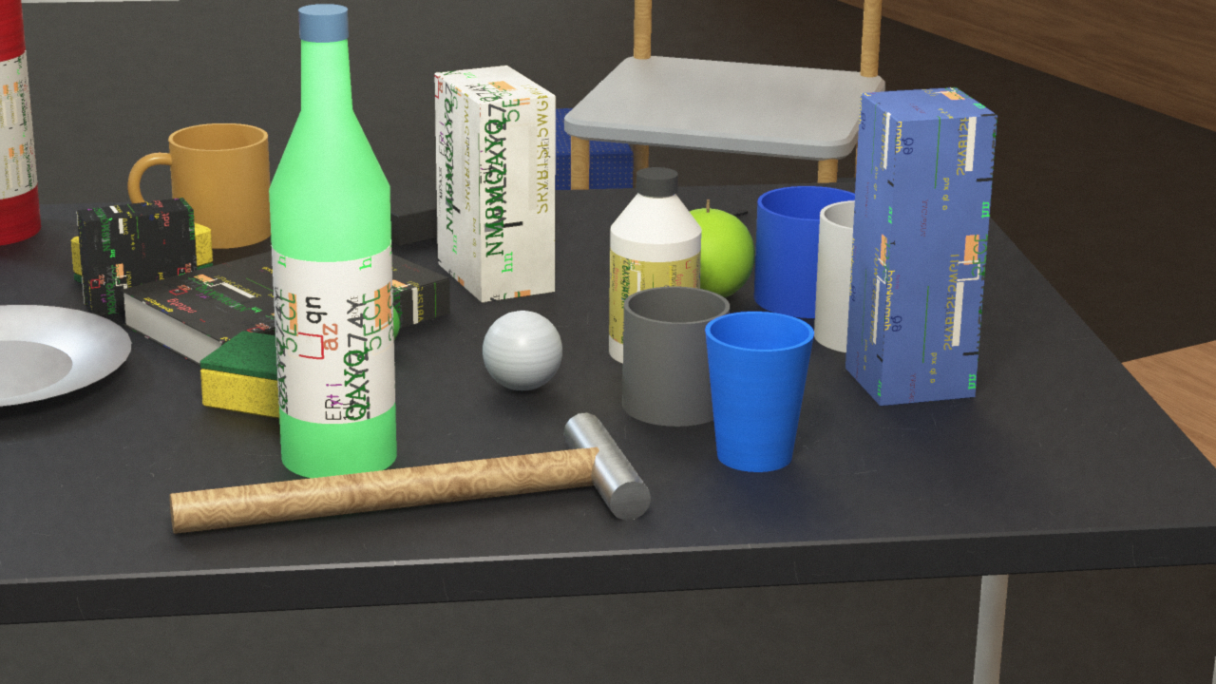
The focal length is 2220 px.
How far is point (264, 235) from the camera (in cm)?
187.3
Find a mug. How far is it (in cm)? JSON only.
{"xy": [218, 180], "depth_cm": 182.9}
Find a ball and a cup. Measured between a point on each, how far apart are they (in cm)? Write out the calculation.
Ball: at (522, 351), depth: about 154.4 cm
Cup: at (757, 387), depth: about 142.5 cm
Gap in the image plane: about 15.7 cm
Depth gap = 154.4 - 142.5 = 11.9 cm
Total distance = sqrt(gap in the image plane^2 + depth gap^2) = sqrt(15.7^2 + 11.9^2) = 19.7 cm
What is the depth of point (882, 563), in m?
1.373
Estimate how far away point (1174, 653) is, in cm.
278.3
